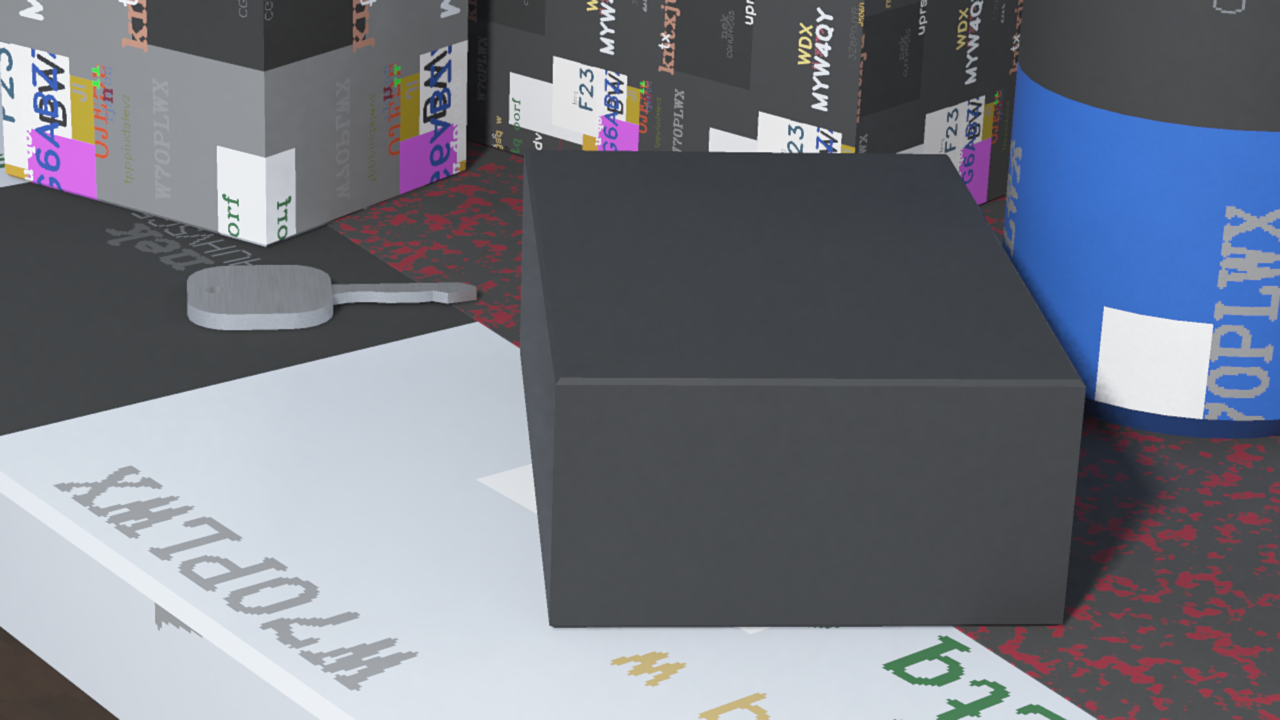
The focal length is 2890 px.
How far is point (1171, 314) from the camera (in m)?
0.498
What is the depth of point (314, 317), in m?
0.547
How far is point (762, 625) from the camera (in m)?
0.434
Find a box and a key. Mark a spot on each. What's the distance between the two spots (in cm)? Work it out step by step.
Box: at (788, 396), depth ≈ 42.1 cm
Key: at (293, 296), depth ≈ 55.4 cm
Gap in the image plane ≈ 9.0 cm
Depth gap = 55.4 − 42.1 = 13.3 cm
Straight-line distance = √(gap in the image plane² + depth gap²) = √(9.0² + 13.3²) = 16.1 cm
